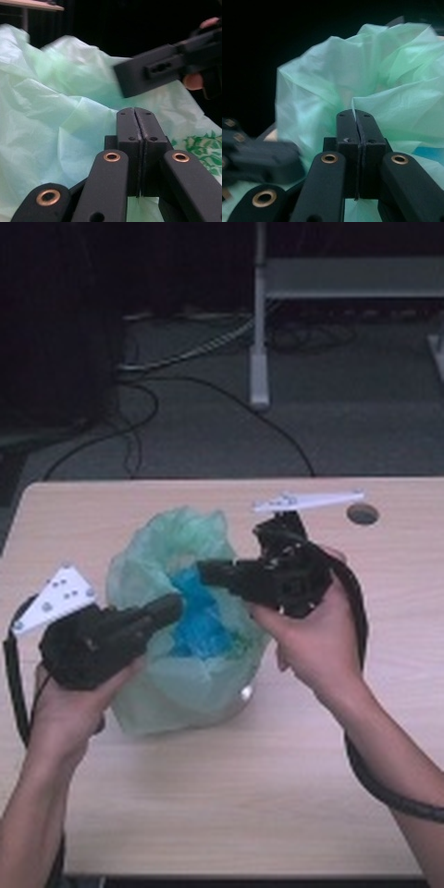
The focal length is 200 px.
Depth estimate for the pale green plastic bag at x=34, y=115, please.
Roughly 5.9 inches
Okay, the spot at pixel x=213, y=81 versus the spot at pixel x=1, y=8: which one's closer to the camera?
The spot at pixel x=213, y=81
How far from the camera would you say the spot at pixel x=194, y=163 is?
Roughly 2.6 inches
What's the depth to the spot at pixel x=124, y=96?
Roughly 5.1 inches
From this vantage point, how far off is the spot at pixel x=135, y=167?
Roughly 3.2 inches
